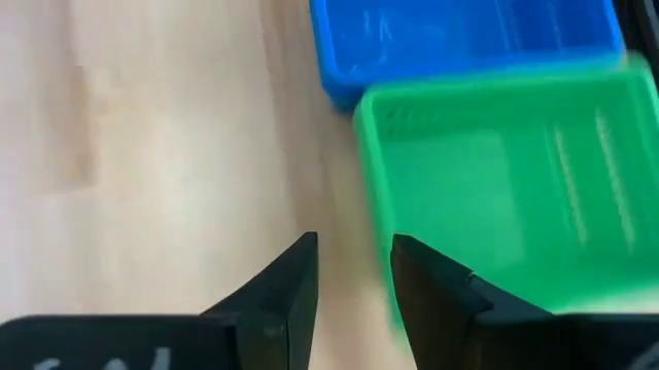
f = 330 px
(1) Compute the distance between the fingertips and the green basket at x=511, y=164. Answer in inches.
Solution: roughly 6.3 in
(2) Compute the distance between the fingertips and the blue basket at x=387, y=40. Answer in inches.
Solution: roughly 6.4 in
